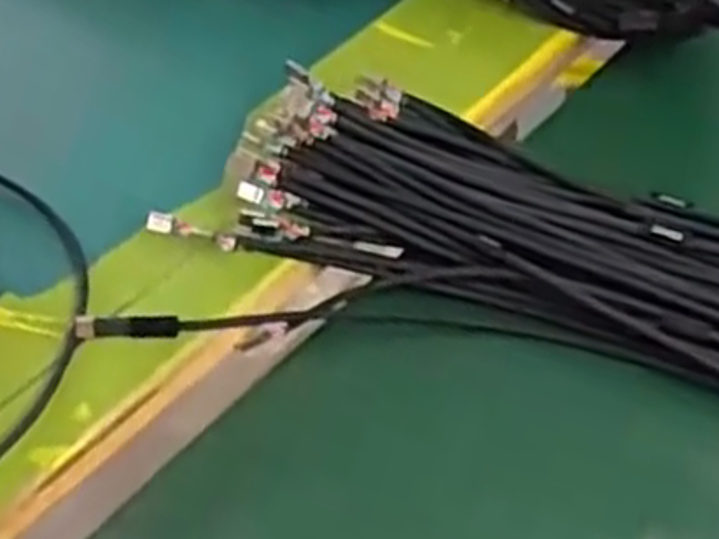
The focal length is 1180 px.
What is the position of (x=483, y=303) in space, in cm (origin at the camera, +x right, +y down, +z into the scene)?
(4.9, 1.3, 47.2)

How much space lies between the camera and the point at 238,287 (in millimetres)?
494

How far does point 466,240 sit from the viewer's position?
1.617 ft

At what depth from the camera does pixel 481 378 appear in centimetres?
44.6

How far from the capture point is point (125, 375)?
0.471m

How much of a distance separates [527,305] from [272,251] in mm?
110

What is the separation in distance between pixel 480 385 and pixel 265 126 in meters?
0.157

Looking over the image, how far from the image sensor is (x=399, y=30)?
1.935ft

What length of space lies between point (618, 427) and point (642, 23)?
0.218 m

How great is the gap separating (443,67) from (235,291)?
0.161 metres

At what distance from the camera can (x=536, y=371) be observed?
1.475ft

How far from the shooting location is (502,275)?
48.0cm

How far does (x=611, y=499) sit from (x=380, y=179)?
0.167 m

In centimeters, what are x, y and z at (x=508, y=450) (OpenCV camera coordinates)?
(5.4, 6.6, 43.7)

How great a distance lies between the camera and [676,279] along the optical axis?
472 mm

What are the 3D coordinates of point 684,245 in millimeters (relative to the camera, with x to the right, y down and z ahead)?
(131, -10, 481)

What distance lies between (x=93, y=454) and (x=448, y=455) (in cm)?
13.6

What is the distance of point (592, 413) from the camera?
446mm
